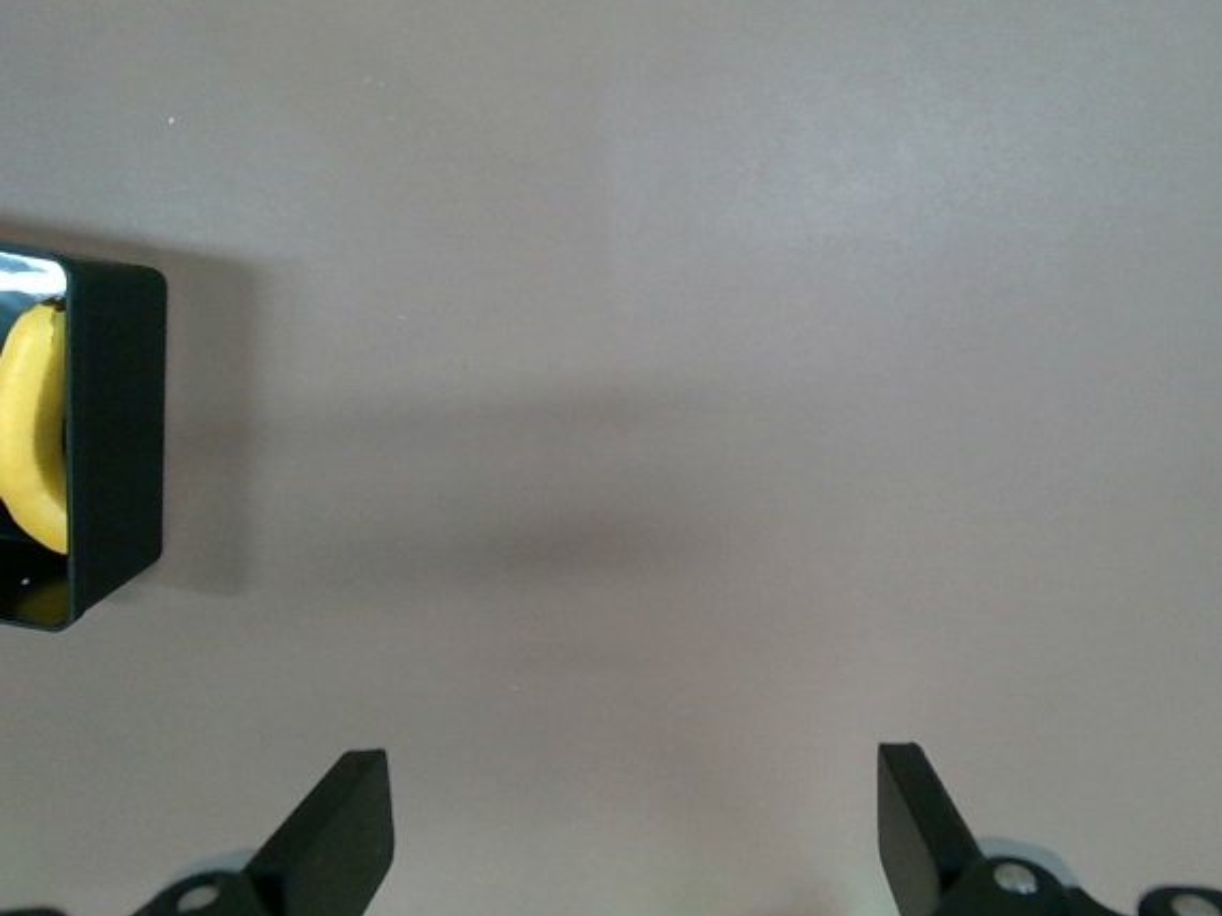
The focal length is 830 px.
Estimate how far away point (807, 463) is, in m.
0.590
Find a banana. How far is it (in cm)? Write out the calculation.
Position in the image: (35, 347)
Endpoints: (32, 307), (34, 538)
Size in pixels = sqrt((34 - 32)^2 + (538 - 307)^2) = 231 px
Physical size ≈ 15.0 cm
Depth = focal length * physical size / size in pixels = 830 * 15.0 / 231 = 53.9 cm
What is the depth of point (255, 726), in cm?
66.5
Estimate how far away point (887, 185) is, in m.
0.544
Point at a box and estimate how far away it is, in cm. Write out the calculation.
Position in the image: (116, 300)
Endpoints: (83, 260), (83, 613)
Size in pixels = 613 - 260 = 353 px
Physical size ≈ 22.9 cm
Depth = focal length * physical size / size in pixels = 830 * 22.9 / 353 = 53.8 cm
